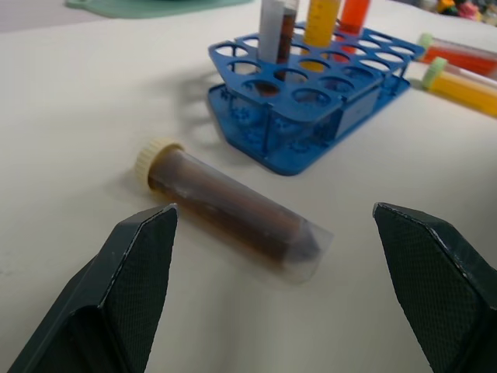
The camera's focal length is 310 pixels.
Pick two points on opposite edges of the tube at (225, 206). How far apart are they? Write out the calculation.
Real size ≈ 12.3 cm
Opposite edges: (138, 155), (318, 260)
Size in pixels = sqrt((318 - 138)^2 + (260 - 155)^2) = 208 px
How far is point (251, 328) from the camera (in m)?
0.139
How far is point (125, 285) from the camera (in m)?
0.063
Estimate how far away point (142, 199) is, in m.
0.193
